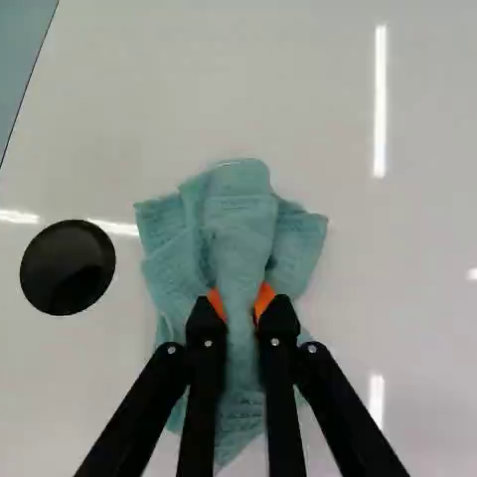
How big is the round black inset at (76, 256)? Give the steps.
True span ≈ 9.0 cm
Endpoints: (31, 303), (102, 231)
Span in pixels = √((102 − 31)² + (303 − 231)²) = 101 px
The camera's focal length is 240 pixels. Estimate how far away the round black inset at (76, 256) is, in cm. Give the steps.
Distance = focal length × true span / span in pixels = 240 × 9.0 / 101 = 21.4 cm
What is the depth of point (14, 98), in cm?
103.2
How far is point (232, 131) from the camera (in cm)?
25.0
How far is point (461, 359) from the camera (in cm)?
20.4
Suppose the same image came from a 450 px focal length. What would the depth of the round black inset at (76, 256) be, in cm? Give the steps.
Distance = focal length × true span / span in pixels = 450 × 9.0 / 101 = 40.1 cm
